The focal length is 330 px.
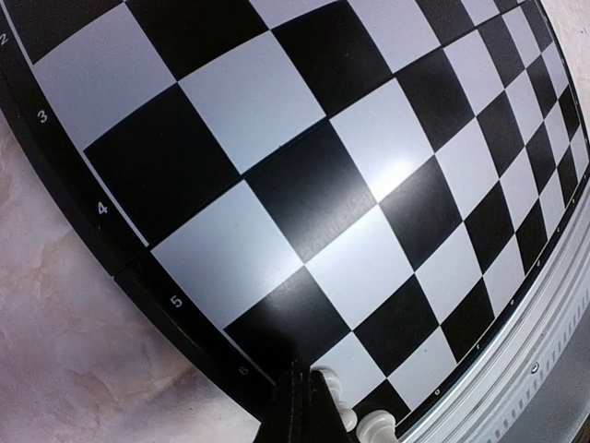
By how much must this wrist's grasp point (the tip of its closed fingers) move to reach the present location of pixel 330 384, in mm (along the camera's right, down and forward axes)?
(11, 7, 11)

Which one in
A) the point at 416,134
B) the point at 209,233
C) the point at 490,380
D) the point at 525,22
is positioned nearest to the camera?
the point at 209,233

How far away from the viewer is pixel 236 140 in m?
0.087

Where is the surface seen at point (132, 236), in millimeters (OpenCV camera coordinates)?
(-44, 4, 80)

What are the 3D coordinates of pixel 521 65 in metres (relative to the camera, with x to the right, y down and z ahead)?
(0.120, -0.083, 0.130)

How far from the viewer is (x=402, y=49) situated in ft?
0.334

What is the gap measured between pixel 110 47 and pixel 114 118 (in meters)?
0.021

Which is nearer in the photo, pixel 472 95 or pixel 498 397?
pixel 472 95

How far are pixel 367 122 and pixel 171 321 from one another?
0.086 m

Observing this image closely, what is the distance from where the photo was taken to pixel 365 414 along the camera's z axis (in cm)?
11.6

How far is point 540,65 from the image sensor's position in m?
0.138

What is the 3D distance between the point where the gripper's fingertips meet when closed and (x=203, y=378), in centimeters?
3.9

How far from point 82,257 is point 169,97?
5.7cm

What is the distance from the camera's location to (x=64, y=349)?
88 millimetres

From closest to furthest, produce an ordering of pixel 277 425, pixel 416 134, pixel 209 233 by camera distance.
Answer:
1. pixel 277 425
2. pixel 209 233
3. pixel 416 134

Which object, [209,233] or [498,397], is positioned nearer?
[209,233]

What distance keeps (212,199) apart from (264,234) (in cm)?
1.8

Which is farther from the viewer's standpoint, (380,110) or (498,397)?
(498,397)

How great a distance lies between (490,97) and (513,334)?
6.14 inches

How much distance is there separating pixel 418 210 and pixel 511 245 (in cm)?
6.9

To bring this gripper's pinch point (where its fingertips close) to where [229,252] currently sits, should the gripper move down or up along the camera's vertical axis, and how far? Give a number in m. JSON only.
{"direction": "up", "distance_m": 0.042}

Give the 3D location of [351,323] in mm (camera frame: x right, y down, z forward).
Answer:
(19, 35, 107)

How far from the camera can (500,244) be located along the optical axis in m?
0.133

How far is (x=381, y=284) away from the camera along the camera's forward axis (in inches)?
4.31

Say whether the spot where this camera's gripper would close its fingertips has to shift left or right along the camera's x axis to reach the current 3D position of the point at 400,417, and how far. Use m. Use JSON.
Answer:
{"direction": "right", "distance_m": 0.046}

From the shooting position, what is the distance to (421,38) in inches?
4.12

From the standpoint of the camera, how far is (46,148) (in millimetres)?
68
